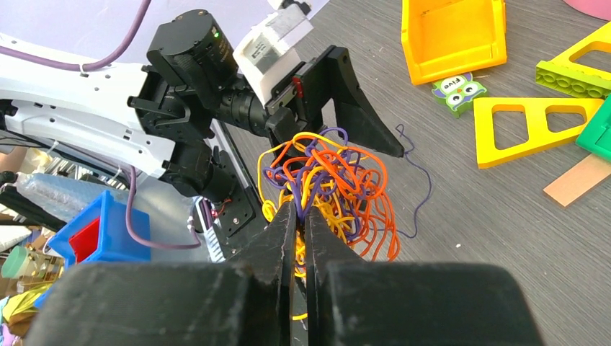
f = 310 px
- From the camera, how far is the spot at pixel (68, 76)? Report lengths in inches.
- Approx. 13 inches
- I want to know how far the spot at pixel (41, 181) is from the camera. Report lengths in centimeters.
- Approx. 63 centimeters
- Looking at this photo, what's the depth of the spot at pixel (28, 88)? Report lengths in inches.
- Approx. 13 inches
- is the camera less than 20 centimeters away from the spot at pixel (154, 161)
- No
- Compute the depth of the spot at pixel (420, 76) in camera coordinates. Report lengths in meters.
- Approx. 0.44 meters
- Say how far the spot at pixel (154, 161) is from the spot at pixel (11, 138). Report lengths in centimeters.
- Approx. 25 centimeters
